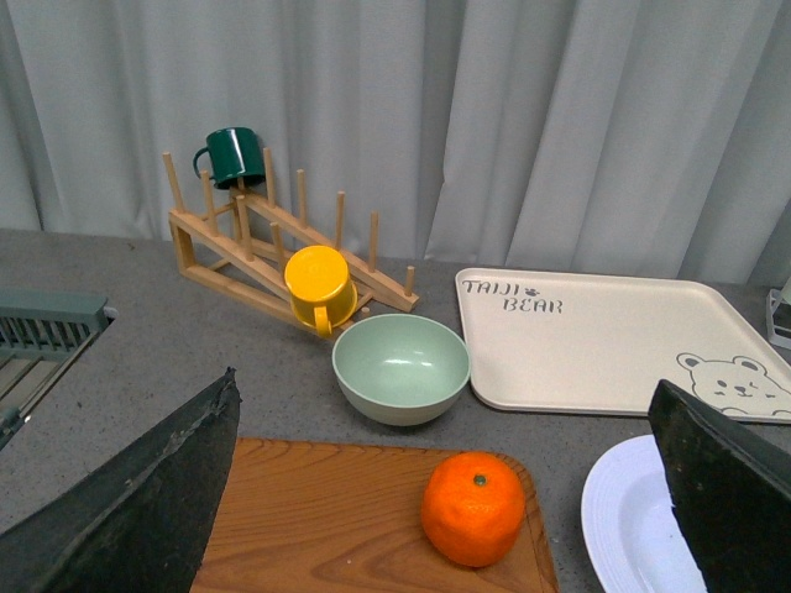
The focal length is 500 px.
Prompt: Should the robot move its gripper left or right to line up with the wooden board at (317, 515)?
A: left
B: right
Response: A

Prompt: Based on the image, should the gripper go left or right to retreat from the orange at (473, 497)?
A: right
B: left
Response: B

Prompt: To reach the orange at (473, 497), does the plate at (638, 550) need to go left or right, judging by the image?
A: right
B: left
Response: B

